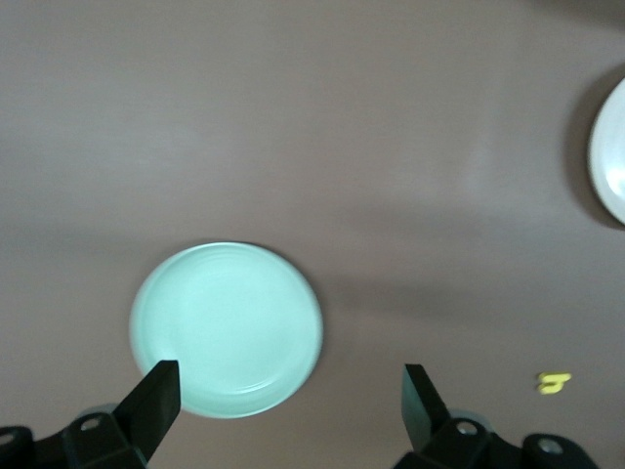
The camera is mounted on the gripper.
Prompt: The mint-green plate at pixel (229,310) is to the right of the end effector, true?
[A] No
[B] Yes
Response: [A]

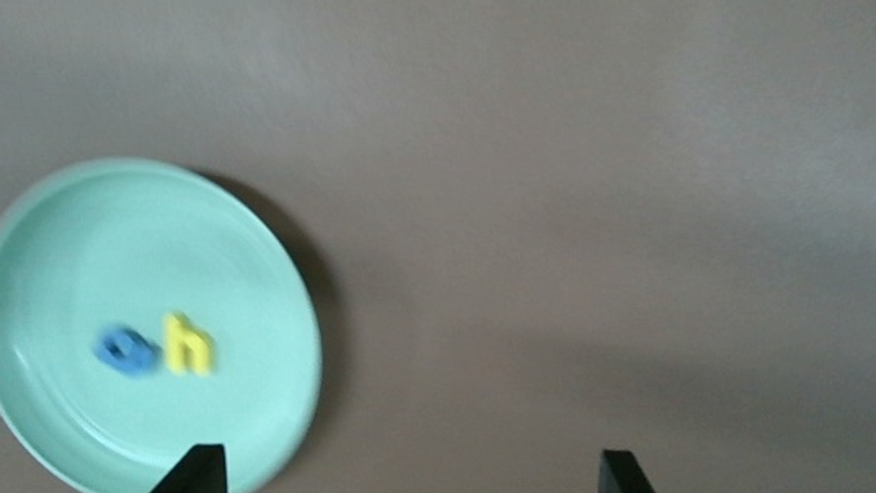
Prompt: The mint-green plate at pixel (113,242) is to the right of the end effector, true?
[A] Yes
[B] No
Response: [B]

